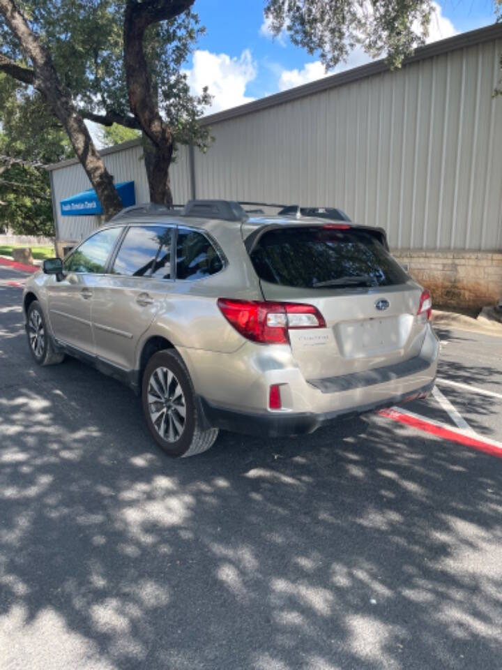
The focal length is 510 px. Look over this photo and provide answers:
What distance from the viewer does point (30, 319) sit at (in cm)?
623

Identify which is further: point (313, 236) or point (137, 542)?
point (313, 236)

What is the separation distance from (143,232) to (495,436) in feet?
11.0

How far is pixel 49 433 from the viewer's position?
4242mm

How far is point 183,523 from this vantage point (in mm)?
3018

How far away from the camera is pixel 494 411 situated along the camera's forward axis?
15.8ft

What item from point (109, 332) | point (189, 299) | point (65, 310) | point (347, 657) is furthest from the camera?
point (65, 310)

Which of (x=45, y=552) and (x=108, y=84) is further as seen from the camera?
(x=108, y=84)

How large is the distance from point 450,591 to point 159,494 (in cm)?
178

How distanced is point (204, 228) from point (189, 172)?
13146mm

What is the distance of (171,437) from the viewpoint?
12.4ft

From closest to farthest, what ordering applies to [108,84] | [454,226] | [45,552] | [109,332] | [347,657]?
[347,657], [45,552], [109,332], [454,226], [108,84]

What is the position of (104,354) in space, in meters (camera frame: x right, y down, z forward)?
(-1.30, 0.17, 4.57)

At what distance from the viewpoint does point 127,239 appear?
14.6 ft

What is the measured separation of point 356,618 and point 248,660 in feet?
1.74

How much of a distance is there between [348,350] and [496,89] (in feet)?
25.3

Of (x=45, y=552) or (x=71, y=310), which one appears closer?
(x=45, y=552)

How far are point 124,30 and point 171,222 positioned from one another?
25.0ft

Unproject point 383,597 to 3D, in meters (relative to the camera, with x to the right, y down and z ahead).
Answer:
(0.62, 1.24, 2.42)

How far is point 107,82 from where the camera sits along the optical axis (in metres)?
13.1

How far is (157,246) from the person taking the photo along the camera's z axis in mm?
4055

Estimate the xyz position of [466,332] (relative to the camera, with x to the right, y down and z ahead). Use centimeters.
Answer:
(361, -4, 862)

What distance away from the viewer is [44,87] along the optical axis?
33.3 ft
